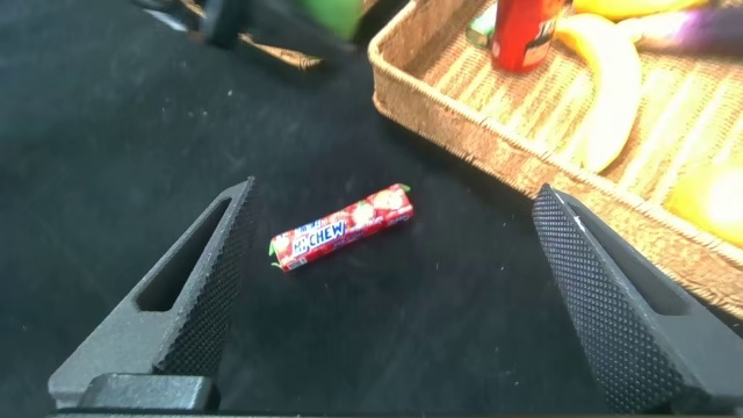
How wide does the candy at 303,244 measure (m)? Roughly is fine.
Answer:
Approx. 0.03 m.
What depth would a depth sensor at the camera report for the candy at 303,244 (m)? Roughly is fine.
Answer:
Approx. 0.33 m.
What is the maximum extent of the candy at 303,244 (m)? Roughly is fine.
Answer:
Approx. 0.13 m.
